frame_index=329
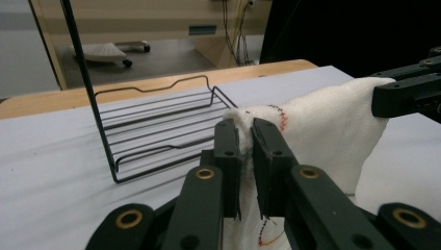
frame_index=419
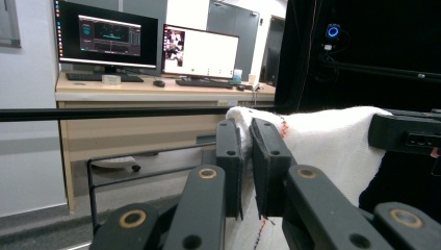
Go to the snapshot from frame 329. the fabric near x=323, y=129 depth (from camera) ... 14 centimeters
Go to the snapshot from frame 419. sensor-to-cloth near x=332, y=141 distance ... 15 centimeters
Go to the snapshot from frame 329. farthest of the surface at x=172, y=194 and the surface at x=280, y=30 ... the surface at x=280, y=30
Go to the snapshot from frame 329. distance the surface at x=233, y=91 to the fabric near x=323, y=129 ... 37 centimeters
